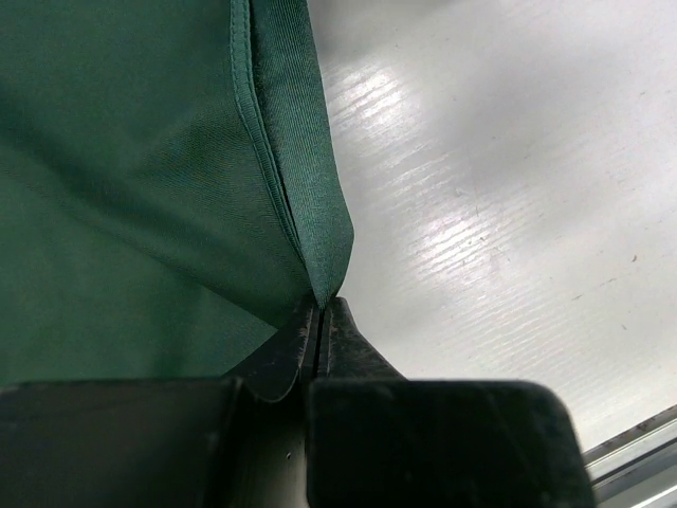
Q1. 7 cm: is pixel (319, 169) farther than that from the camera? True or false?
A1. true

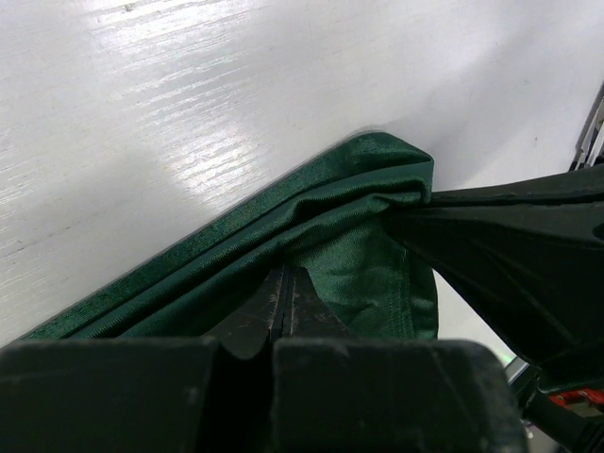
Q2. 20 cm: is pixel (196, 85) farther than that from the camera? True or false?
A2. false

